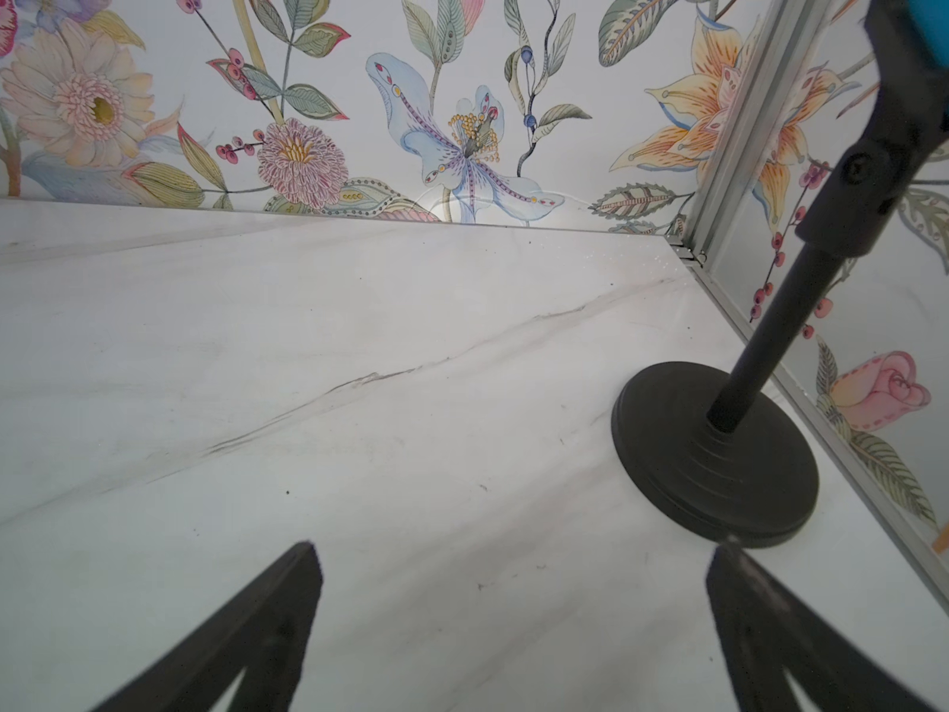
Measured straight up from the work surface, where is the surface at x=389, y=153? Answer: About 1.8 inches
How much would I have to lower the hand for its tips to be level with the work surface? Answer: About 3.7 inches
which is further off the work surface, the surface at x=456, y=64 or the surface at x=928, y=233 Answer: The surface at x=456, y=64
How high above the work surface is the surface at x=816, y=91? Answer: About 5.9 inches
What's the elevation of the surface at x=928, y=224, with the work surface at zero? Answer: About 4.0 inches
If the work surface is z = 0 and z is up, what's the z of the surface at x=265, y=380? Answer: About 0.0 inches
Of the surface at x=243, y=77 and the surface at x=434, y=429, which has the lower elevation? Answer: The surface at x=434, y=429
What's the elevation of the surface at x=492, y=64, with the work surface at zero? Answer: About 5.2 inches
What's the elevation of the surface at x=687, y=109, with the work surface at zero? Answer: About 4.5 inches
